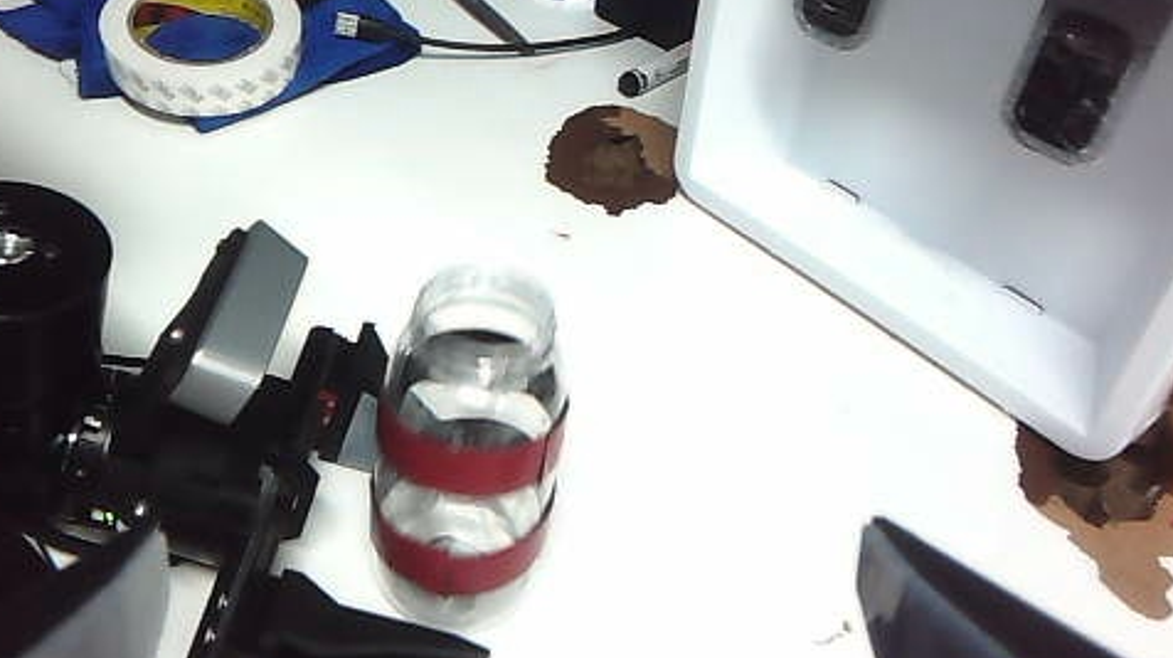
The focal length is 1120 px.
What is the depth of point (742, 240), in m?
0.59
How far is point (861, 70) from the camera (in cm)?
54.0
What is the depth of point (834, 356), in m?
0.53
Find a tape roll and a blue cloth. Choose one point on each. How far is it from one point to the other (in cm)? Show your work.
Tape roll: at (171, 85), depth ≈ 62.8 cm
Blue cloth: at (57, 23), depth ≈ 72.1 cm
Offset across the image ≈ 11.2 cm
Depth offset = 72.1 - 62.8 = 9.3 cm
Distance = √(offset across the image² + depth offset²) = √(11.2² + 9.3²) = 14.6 cm
